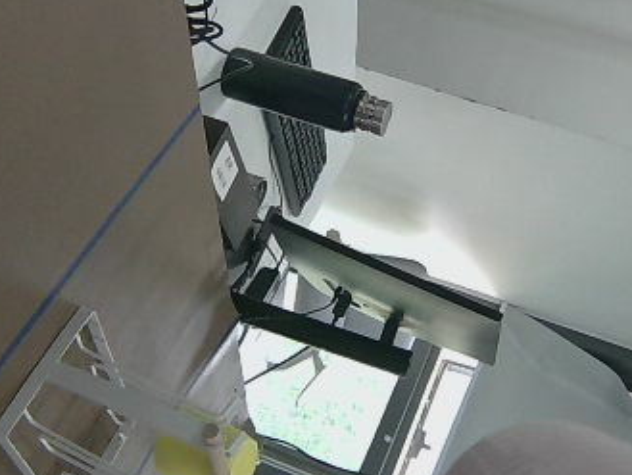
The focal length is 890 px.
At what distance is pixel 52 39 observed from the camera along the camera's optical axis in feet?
2.126

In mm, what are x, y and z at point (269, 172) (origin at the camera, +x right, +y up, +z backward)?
(-75, 108, -1471)

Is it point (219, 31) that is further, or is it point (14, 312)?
point (219, 31)

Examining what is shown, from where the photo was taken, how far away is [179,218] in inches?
37.67

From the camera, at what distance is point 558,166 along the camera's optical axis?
98.59 inches

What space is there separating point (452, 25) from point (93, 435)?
1968 millimetres

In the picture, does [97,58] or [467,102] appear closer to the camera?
[97,58]

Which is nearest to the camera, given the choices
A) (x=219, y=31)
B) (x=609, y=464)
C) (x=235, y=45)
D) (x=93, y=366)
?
(x=609, y=464)

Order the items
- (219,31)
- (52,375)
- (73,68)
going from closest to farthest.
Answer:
(73,68)
(52,375)
(219,31)

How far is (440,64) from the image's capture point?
2.531m

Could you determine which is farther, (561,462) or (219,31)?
(219,31)

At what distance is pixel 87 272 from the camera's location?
80.9cm

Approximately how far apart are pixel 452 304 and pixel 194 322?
31.3cm

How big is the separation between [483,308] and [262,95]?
39.9cm

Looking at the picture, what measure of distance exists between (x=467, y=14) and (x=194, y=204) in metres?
1.866

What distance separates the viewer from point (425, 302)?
1.142m

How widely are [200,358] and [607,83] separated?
1.733m

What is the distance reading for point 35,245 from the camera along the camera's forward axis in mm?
719

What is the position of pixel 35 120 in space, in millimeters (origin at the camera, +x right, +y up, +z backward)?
(-204, 86, -662)

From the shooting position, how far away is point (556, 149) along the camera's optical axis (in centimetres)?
245.4

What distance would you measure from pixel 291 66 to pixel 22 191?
22.22 inches

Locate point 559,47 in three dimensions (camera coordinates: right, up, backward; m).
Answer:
(0.714, 0.557, -2.558)

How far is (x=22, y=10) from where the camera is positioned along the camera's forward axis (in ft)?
1.987
